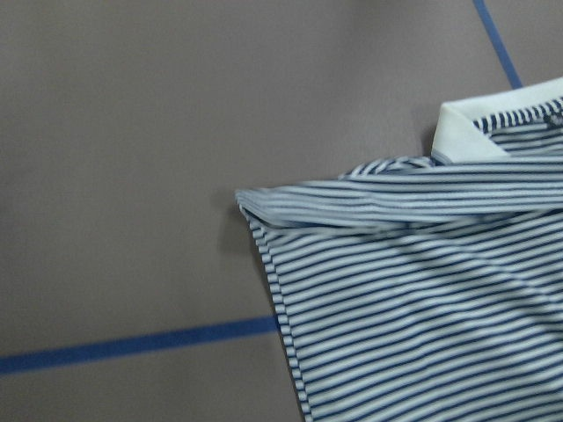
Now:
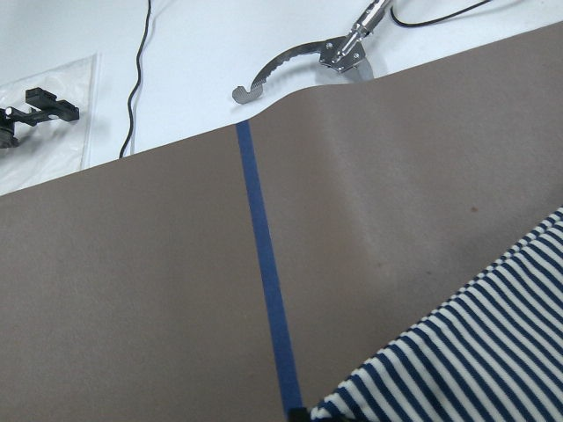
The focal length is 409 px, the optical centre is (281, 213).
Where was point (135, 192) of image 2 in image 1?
out of view
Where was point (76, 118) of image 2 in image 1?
out of view
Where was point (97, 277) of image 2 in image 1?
out of view
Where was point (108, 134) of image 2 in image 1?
out of view
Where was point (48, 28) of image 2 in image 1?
out of view
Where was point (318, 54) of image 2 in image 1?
out of view
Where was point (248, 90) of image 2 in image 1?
out of view
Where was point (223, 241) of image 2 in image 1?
out of view
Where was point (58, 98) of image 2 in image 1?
out of view
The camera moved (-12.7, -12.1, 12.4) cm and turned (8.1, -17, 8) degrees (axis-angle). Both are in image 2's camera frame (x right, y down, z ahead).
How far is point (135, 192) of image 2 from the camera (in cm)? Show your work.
Same point in image 1: out of view, so can't triangulate
Depth by eye ≈ 29.4 cm
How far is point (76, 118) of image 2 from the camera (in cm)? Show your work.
Same point in image 1: out of view, so can't triangulate
Depth by eye ≈ 50.8 cm
